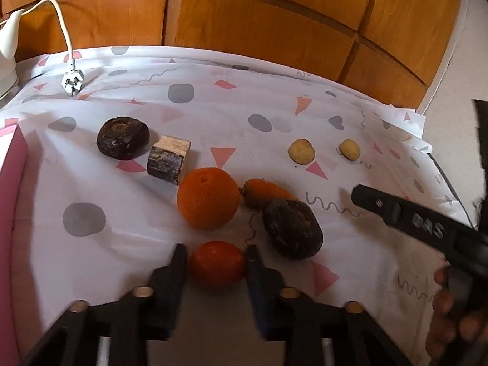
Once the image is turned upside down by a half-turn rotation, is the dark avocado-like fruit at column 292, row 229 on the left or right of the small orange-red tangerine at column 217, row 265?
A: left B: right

A

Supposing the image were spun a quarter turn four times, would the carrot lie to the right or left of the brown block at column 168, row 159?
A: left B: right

B

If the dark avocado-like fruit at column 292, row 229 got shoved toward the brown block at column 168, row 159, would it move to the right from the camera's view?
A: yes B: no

B

